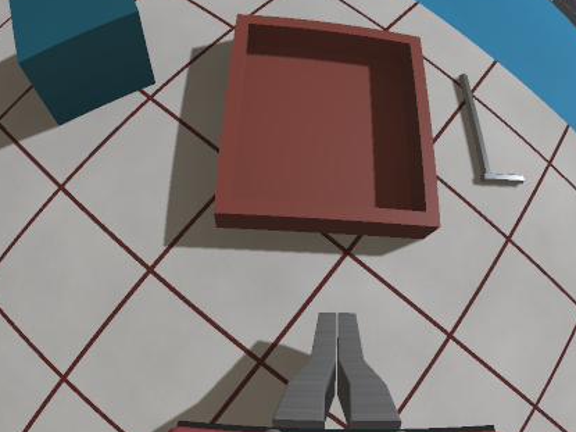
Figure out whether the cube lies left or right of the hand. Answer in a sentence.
Horizontally, the cube is offset from the gripper to the left.
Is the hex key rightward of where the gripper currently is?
yep
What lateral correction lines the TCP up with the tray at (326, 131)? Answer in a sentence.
The off-center distance of the tray from the gripper centerline is 0.5 centimeters left.
